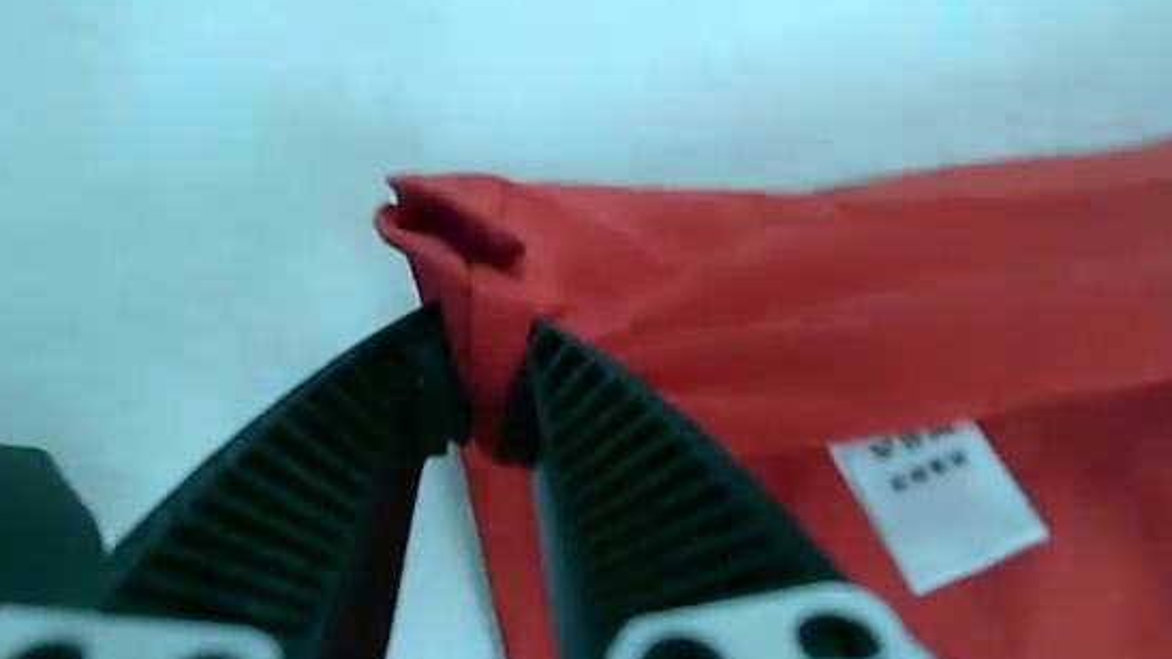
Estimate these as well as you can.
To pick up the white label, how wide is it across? 1.1 inches
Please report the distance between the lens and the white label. 7.4 inches
